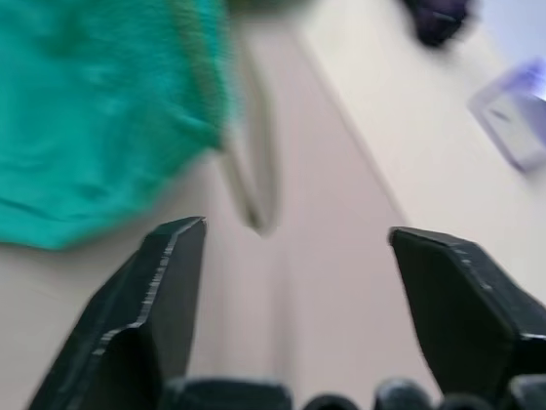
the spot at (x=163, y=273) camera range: 67 mm.
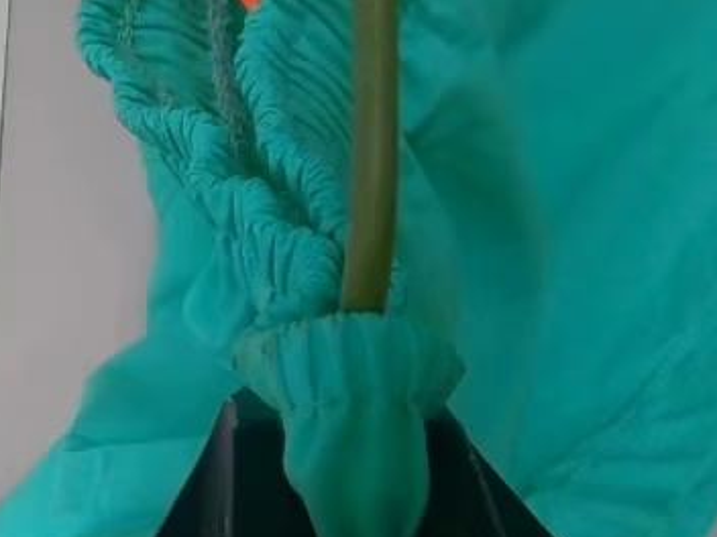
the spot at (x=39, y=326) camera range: 280 mm.
